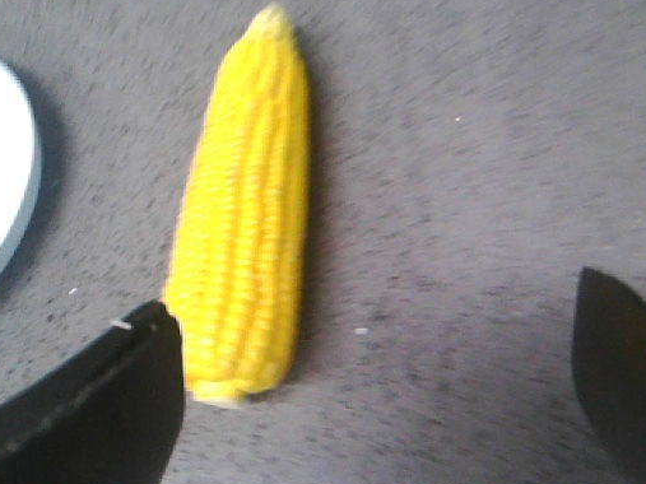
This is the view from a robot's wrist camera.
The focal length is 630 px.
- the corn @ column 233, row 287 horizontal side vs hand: Left.
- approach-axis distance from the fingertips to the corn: 10 centimetres.
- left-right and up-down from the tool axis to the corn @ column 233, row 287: Left: 5 centimetres; down: 5 centimetres.
